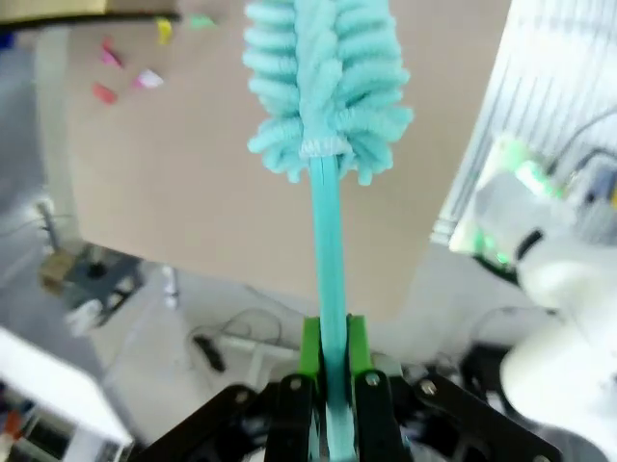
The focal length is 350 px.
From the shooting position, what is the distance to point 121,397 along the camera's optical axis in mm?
2865

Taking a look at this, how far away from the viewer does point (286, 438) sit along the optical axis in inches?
3.19

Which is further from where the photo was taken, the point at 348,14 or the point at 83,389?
the point at 83,389

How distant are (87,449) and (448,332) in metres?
4.46

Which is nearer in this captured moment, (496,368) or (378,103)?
(378,103)

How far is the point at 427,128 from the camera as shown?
408 millimetres

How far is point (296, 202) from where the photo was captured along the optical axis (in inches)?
19.07

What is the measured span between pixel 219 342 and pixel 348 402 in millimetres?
2106

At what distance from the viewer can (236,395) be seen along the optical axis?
0.10 m

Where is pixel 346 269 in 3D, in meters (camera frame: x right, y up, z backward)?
(0.052, -0.049, -0.538)

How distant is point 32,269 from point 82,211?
2.28 m

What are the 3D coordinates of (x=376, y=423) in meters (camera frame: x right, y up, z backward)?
(0.017, -0.049, -0.083)

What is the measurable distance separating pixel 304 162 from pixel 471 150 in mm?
518

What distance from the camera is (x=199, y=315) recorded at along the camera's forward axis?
6.407 ft

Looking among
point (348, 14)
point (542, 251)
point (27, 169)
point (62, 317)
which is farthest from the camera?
point (62, 317)

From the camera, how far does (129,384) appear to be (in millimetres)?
2647

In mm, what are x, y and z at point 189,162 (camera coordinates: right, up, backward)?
(-174, 107, -467)

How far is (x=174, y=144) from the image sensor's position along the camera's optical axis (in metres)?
0.45

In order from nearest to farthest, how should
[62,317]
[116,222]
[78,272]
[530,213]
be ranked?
[530,213] < [116,222] < [78,272] < [62,317]

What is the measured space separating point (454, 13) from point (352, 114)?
0.34m

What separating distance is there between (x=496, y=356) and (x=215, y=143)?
1.92 metres

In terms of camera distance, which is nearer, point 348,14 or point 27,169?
point 348,14

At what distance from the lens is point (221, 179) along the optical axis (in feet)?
1.56
